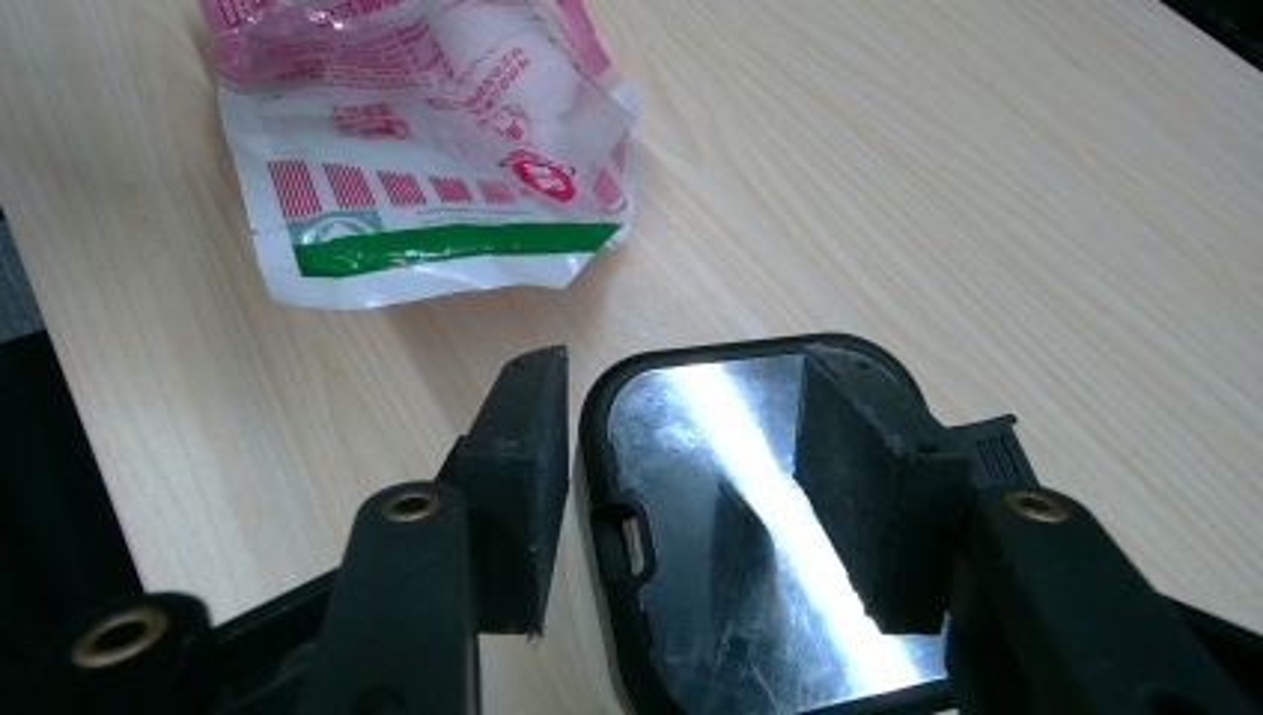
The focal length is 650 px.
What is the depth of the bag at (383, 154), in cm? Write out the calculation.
Real span ~ 11.0 cm
Edge pixels: (233, 154), (632, 154)
Apparent span = 632 - 233 = 399 px
Distance from the camera = focal length * real span / apparent span = 650 * 11.0 / 399 = 17.9 cm
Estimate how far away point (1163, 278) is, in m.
0.290
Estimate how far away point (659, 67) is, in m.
0.309
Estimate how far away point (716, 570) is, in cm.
11.9
